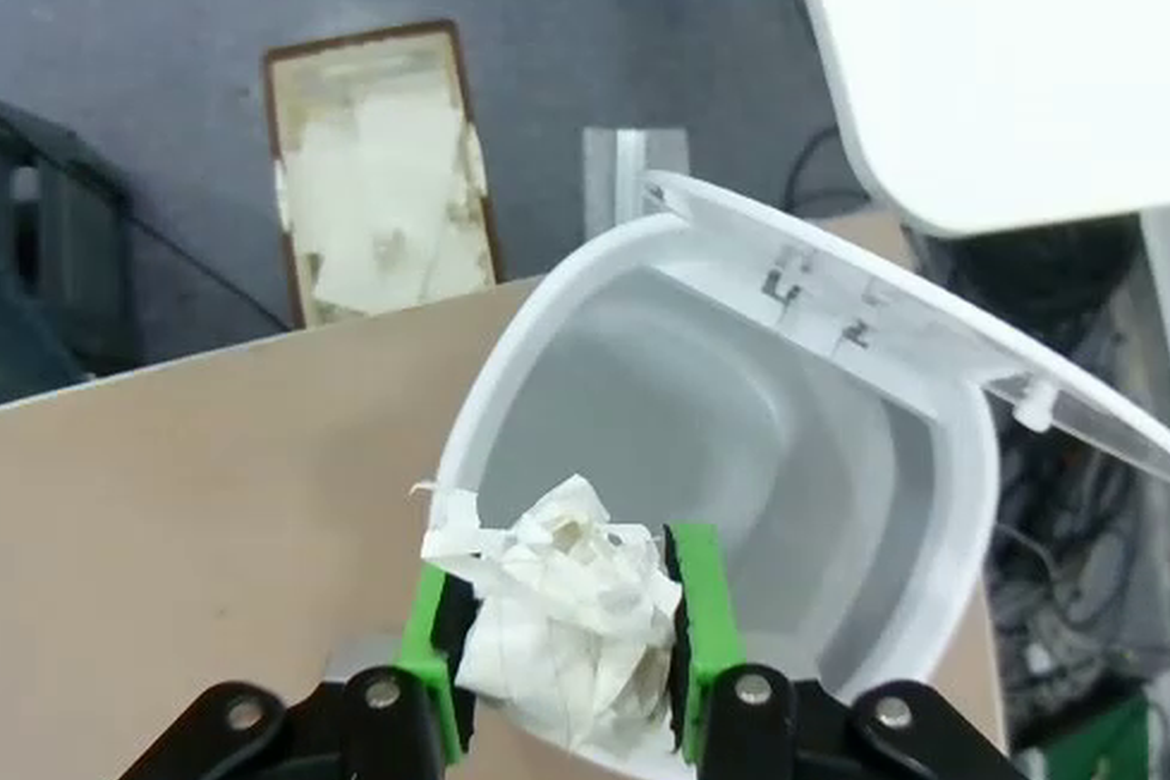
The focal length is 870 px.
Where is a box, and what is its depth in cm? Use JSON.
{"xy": [381, 171], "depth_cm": 104.3}
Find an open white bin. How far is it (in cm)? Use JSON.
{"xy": [785, 434], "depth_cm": 26.6}
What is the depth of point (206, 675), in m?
0.296
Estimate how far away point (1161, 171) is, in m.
0.389
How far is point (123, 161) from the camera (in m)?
1.154
